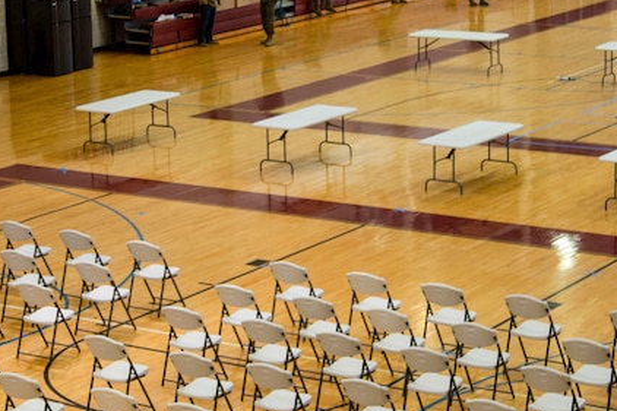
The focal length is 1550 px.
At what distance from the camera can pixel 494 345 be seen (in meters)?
12.8

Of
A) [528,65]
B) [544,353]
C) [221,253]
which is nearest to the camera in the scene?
[544,353]

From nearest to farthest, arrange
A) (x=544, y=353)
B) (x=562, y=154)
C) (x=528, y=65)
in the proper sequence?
(x=544, y=353)
(x=562, y=154)
(x=528, y=65)

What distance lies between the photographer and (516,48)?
1154 inches

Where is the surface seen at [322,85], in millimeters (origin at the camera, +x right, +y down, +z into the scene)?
(232, -2015, 26056)

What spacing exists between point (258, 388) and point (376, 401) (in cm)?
173

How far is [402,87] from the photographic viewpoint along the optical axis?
26.0 metres

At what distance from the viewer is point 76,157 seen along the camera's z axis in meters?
21.7

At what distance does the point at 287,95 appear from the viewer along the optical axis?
82.8ft

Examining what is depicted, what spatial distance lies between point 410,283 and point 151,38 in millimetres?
15296

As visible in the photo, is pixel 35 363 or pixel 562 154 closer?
pixel 35 363

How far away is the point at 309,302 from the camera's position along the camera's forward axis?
44.0 ft

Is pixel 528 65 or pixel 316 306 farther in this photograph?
pixel 528 65

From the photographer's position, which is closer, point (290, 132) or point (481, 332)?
point (481, 332)

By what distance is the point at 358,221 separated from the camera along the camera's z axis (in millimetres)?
18195

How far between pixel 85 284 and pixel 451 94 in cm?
1075

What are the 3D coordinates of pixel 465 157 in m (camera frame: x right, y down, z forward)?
(2.14, -0.66, 21.28)

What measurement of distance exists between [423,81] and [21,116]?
681 centimetres

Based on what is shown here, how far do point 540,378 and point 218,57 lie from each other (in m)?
18.6

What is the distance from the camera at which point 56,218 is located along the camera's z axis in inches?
737

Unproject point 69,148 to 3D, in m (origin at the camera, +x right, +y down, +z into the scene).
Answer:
(-3.46, -0.83, 22.28)

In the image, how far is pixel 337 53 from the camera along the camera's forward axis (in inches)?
1156

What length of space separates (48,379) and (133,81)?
13.9 meters
